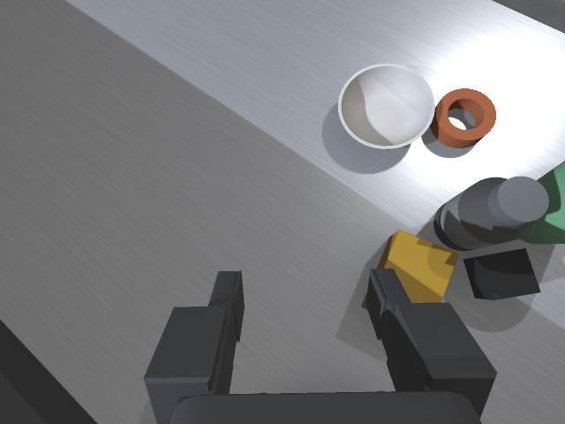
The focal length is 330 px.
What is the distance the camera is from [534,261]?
290 mm

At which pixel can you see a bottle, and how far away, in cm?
(491, 213), 22.3 cm

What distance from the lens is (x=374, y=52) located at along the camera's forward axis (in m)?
0.35

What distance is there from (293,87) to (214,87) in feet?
0.29

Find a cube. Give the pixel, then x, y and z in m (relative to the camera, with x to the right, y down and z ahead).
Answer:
[501,275], at (0.173, 0.050, 0.259)

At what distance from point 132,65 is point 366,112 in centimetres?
27.7

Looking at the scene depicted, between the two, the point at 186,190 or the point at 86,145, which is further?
the point at 86,145

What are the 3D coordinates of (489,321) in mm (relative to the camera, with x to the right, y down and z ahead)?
(179, 95, 285)

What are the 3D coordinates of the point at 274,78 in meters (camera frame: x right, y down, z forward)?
(-0.008, -0.147, 0.361)

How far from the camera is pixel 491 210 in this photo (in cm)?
22.1

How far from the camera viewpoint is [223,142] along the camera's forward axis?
352mm

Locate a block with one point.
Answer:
[418, 267]

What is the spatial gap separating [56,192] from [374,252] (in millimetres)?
347

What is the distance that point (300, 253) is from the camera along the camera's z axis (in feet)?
1.04

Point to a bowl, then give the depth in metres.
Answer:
[386,106], 0.334 metres

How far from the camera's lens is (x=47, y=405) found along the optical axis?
1.711ft

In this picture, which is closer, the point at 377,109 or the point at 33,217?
the point at 377,109

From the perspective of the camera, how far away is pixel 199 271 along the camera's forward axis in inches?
12.82

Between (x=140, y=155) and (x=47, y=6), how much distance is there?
0.847ft

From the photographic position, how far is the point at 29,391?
522mm

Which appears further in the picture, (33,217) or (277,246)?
(33,217)
